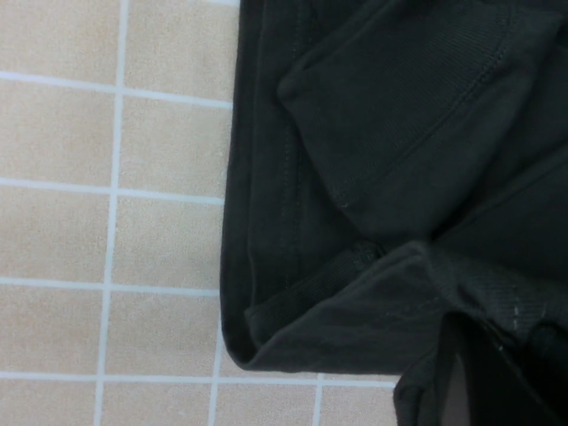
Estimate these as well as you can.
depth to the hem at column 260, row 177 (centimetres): 21.6
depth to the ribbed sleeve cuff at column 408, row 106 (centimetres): 21.7
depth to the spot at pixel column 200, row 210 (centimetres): 21.8
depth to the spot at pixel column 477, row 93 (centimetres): 21.7
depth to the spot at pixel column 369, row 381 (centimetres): 24.5
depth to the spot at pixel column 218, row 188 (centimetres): 21.8
